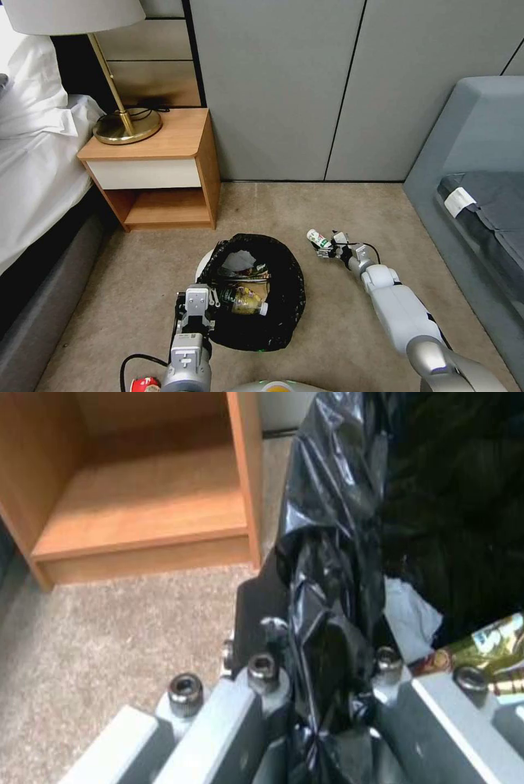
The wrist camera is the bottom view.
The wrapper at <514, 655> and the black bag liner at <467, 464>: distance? approx. 3.9 inches
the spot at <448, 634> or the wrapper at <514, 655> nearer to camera the wrapper at <514, 655>
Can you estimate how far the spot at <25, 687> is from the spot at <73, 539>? approx. 7.4 inches
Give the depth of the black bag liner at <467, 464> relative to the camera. approx. 9.0 inches
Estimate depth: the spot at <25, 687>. approx. 21.5 inches
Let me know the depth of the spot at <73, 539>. approx. 24.5 inches
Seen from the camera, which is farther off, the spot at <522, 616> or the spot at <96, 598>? the spot at <96, 598>
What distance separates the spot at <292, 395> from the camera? approx. 31.0 inches
